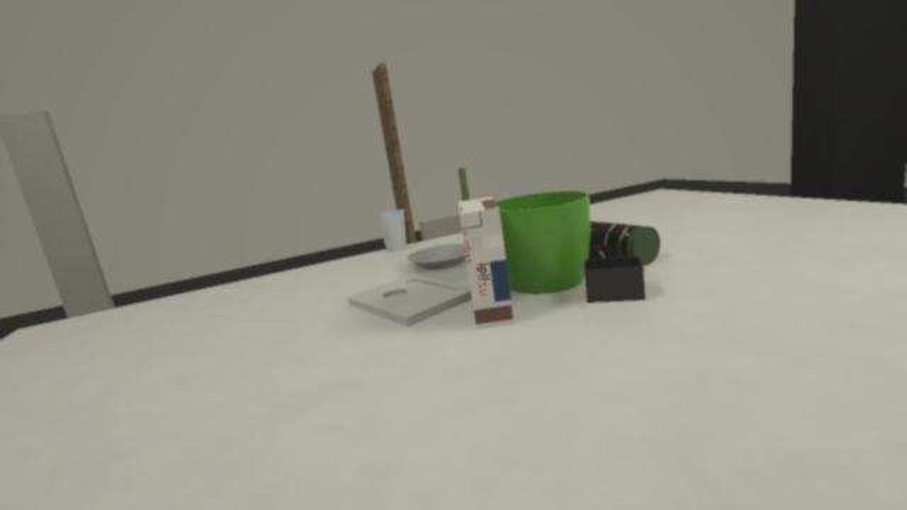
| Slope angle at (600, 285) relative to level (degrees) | 90 |
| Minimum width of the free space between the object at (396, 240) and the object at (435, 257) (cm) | 13.8 |
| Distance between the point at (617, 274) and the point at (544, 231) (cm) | 11.4 |
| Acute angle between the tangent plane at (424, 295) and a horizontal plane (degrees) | 3 |
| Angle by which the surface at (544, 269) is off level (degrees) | 79 |
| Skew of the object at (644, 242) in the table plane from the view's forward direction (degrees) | 29 |
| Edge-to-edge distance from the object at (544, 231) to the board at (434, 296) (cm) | 4.8 |
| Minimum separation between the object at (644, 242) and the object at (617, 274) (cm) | 8.4 |
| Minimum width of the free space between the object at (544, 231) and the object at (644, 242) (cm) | 4.9 |
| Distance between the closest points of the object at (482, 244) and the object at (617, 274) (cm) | 10.7 |
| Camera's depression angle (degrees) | 14 |
